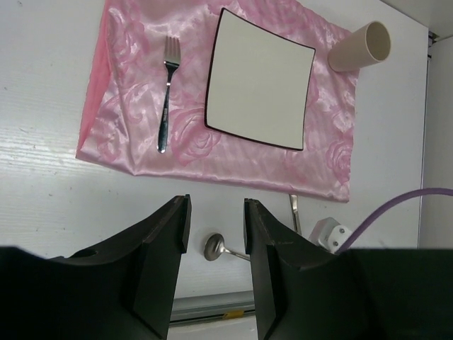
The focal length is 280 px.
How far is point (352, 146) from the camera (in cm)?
63.3
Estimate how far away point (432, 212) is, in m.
0.797
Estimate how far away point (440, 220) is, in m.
0.778
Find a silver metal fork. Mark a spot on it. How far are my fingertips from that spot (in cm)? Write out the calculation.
Where the fingertips would meet: at (215, 203), depth ≈ 14.9 cm
Silver metal fork: at (172, 58), depth ≈ 45.1 cm
Ahead = object depth − fingertip depth = 45.1 − 14.9 = 30.2 cm
Right of the fingertips ≈ -8.2 cm
Down from the fingertips ≈ -20.2 cm
Total distance = √(ahead² + right² + down²) = √(30.2² + (-8.2)² + (-20.2)²) = 37.2 cm
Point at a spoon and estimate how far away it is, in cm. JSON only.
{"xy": [214, 248], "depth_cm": 47.2}
